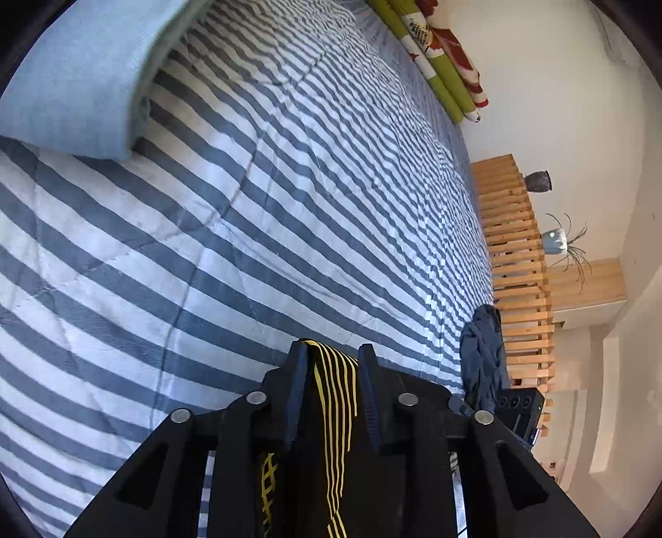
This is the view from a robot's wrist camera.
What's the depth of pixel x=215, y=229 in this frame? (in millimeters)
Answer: Somewhere near 115 mm.
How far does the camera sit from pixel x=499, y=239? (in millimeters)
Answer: Close to 915 mm.
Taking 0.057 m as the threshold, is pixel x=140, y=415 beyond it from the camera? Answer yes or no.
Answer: yes
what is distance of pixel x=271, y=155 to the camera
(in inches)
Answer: Pixel x=271, y=155 sits about 5.5 in away.
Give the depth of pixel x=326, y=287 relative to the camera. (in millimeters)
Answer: The camera is 163 mm from pixel x=326, y=287.
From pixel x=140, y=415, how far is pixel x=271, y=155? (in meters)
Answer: Somewhere around 0.157 m.
